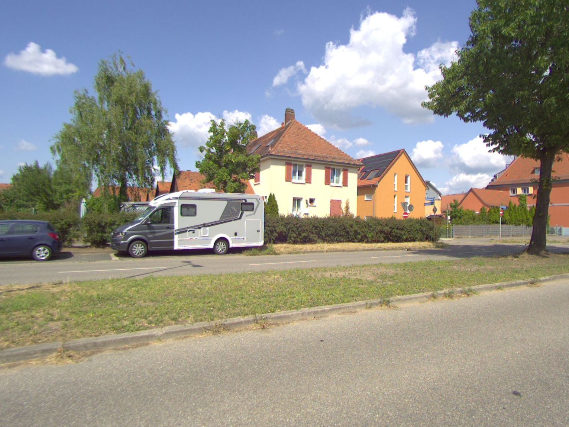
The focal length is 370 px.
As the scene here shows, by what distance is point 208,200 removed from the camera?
16.9m

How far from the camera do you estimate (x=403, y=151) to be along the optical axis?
166 ft

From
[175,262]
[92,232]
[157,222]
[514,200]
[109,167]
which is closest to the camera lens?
[175,262]

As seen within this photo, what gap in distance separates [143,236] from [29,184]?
119ft

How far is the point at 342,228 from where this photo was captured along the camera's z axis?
23.5 m

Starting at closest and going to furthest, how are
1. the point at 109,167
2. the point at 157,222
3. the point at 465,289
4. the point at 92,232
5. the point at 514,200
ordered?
the point at 465,289 < the point at 157,222 < the point at 92,232 < the point at 109,167 < the point at 514,200

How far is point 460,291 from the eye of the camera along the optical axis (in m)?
7.13

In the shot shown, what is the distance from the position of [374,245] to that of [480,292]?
1420 centimetres

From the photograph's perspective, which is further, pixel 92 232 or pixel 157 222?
pixel 92 232

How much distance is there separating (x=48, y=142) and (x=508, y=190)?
52430 millimetres

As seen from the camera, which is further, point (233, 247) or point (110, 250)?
point (233, 247)

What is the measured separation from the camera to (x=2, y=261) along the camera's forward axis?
12.5m

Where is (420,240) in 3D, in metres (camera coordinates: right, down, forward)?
(9.24, 1.76, 24.73)

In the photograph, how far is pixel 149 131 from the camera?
28623 mm

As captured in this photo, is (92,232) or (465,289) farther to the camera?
(92,232)

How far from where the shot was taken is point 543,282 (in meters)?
8.39

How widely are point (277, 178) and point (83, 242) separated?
50.3ft

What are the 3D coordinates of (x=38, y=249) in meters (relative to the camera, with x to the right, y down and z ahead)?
(-9.25, 1.31, 13.92)

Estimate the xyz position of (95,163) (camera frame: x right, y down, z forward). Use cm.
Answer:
(-1375, -351, 2686)

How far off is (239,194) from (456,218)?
84.3 ft

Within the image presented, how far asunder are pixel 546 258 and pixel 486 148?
4866 millimetres

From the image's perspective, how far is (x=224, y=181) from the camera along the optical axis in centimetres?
1972

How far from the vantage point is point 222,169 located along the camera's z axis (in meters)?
19.6
